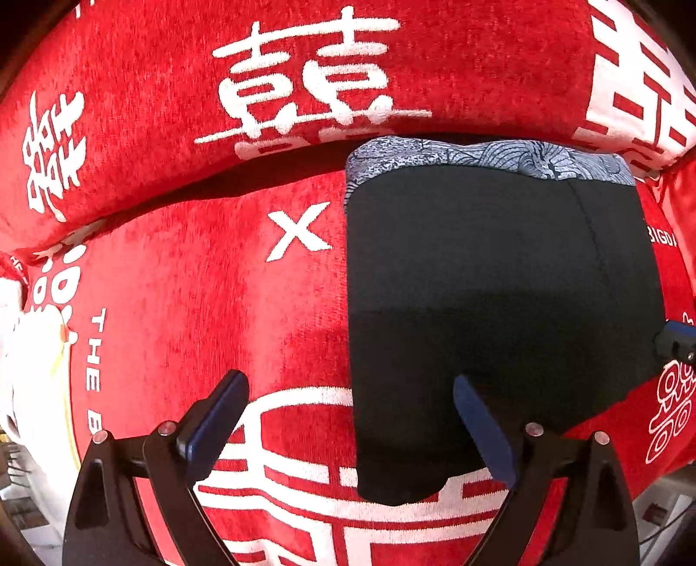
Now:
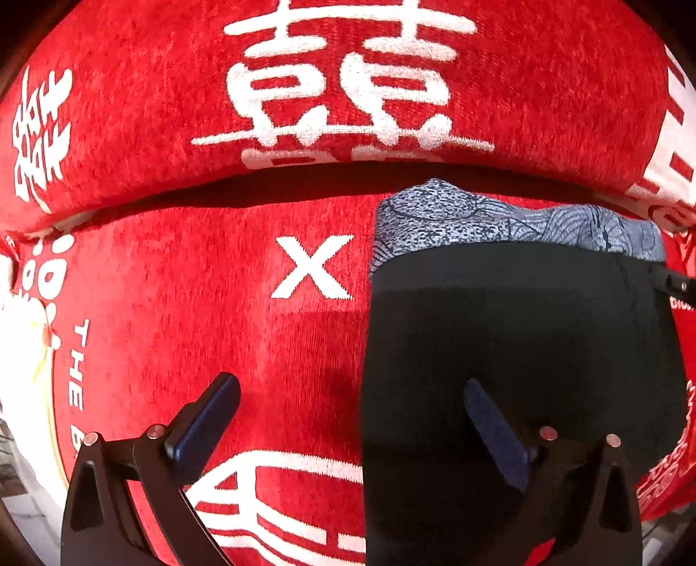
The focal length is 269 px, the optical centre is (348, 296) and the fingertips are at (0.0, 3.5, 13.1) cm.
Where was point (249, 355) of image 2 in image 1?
[250, 311]
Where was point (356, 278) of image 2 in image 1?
[334, 232]
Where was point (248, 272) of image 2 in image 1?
[246, 245]
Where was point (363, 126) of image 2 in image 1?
[324, 113]
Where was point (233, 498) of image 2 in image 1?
[241, 453]
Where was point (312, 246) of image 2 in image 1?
[297, 215]
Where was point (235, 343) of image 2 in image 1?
[238, 304]
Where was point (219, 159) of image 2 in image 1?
[217, 153]
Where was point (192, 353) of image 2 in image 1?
[200, 316]
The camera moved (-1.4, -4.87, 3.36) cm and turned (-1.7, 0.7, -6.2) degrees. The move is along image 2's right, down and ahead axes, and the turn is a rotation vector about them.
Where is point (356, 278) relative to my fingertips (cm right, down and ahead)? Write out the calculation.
Match in image 1: (334, 232)
Lens distortion: small
Corrected for the turn = (334, 232) rotated by (1.7, -0.7, 6.2) degrees = (338, 222)
Disparity in y = 222 - 278 = -56 px
Pixels from centre = 222 - 296 = -74 px
Depth = (focal length × move down - pixels from centre × move ahead) / disparity = (269 × (-4.87) - (-74) × 3.36) / (-56) = (-1310.03 - (-248.64)) / (-56) = -1061.39 / (-56) = 19.0 cm
Right of the camera = (x - centre x) × depth / focal length = (356 - 348) × 19.0 / 269 = 0.6 cm
Down from the camera = (y - centre y) × depth / focal length = (278 - 296) × 19.0 / 269 = -1.3 cm
Offset = (right, down, depth) - fingertips = (0.6, -1.3, 19.0) - (0.0, 3.5, 13.1) = (0.6, -4.8, 5.9) cm
Would closing now pinch that exact spot? no
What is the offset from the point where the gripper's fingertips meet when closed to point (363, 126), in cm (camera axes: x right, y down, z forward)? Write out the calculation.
Match in image 1: (324, 113)
Lens distortion: too large to triangulate
Depth by eye ≈ 13.8 cm
Right of the camera ≈ 0.9 cm
Down from the camera ≈ -10.2 cm
Offset = (right, down, depth) - fingertips = (0.9, -10.2, 13.8) - (0.0, 3.5, 13.1) = (0.9, -13.7, 0.7) cm
Would closing now pinch that exact spot? no
